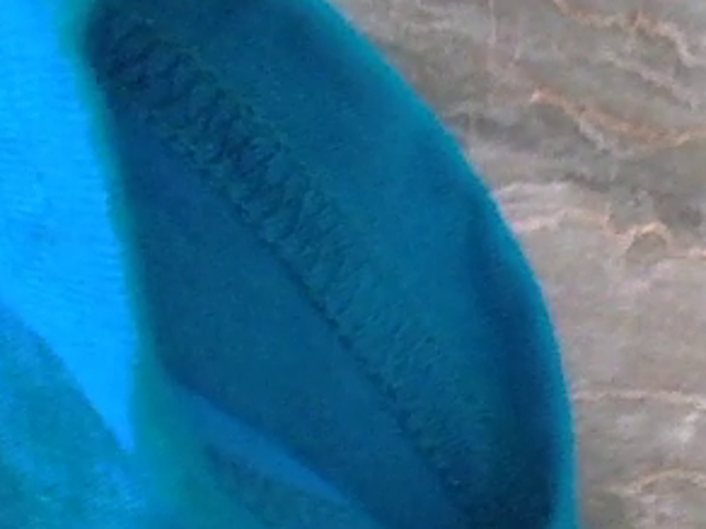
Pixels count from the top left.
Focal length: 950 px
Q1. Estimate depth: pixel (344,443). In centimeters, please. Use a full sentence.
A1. Along the camera's viewing axis, pixel (344,443) is 8.3 centimeters out.

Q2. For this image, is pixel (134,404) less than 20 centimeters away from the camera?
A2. yes

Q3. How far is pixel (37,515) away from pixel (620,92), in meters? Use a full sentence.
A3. As the crow flies, pixel (37,515) to pixel (620,92) is 0.066 meters.

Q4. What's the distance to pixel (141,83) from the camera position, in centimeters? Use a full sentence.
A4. The distance from the camera to pixel (141,83) is 7.8 centimeters.

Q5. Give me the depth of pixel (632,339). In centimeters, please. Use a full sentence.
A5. The range from the camera to pixel (632,339) is 9.3 centimeters.

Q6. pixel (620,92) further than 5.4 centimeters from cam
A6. yes

